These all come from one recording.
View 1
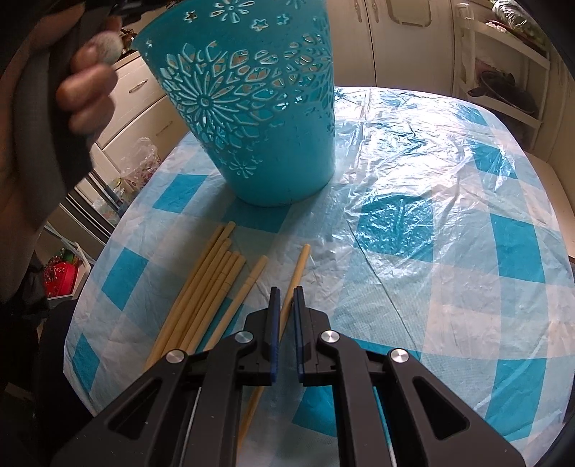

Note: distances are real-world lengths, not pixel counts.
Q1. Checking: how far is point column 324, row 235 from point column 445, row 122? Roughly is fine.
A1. about 24 cm

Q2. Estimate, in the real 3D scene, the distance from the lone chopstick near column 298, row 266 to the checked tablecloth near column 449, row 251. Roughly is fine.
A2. about 11 cm

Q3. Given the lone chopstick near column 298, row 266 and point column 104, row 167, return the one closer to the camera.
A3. the lone chopstick near column 298, row 266

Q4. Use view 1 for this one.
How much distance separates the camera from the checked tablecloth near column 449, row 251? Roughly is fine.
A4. about 13 cm

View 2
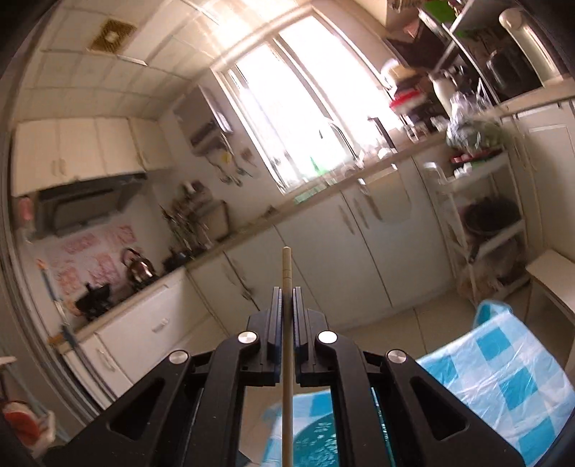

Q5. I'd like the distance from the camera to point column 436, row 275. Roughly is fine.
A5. about 100 cm

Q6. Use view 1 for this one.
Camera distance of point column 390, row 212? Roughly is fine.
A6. about 16 cm

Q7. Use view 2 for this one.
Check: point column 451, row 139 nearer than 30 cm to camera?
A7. no

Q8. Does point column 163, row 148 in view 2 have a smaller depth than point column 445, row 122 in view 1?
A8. no

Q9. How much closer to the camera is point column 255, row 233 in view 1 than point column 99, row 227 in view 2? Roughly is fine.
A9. 121 cm

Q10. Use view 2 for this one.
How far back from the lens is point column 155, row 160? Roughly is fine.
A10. about 170 cm

